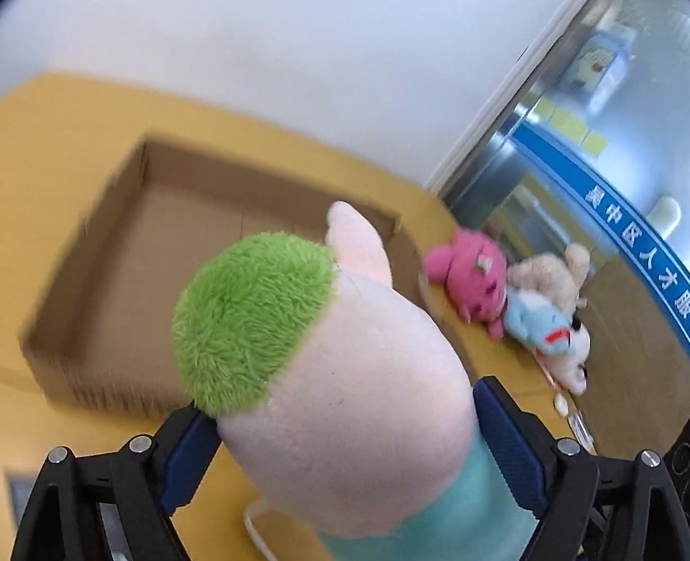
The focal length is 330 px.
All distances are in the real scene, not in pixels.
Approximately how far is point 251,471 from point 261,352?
41 mm

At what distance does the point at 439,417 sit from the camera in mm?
85

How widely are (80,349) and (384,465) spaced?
0.883 feet

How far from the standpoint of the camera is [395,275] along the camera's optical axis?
50.4 centimetres

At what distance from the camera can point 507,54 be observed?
28.42 inches

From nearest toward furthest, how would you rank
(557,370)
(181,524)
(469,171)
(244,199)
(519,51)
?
(181,524) < (244,199) < (557,370) < (519,51) < (469,171)

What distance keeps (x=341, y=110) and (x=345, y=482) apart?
0.892 m

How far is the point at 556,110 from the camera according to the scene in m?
0.749

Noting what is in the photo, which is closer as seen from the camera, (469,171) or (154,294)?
(154,294)

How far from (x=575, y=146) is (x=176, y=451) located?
3.377ft

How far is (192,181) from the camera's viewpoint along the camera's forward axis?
1.302 ft

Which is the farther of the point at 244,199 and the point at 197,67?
the point at 197,67

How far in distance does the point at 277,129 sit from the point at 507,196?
2.330 feet

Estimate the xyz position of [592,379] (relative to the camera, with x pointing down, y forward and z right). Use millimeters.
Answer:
(235, 580, 586)

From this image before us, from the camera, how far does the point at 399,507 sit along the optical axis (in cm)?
8.3

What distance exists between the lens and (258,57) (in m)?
0.641

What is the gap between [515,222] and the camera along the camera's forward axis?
0.872 meters

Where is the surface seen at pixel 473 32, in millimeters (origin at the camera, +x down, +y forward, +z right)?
(-699, 664, 356)

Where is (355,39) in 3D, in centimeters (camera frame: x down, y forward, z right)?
(-60.7, 65.4, 2.1)

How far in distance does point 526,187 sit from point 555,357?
0.537 m

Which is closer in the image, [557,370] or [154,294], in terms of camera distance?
[154,294]

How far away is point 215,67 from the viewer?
0.630 m

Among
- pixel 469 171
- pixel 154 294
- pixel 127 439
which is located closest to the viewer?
pixel 127 439
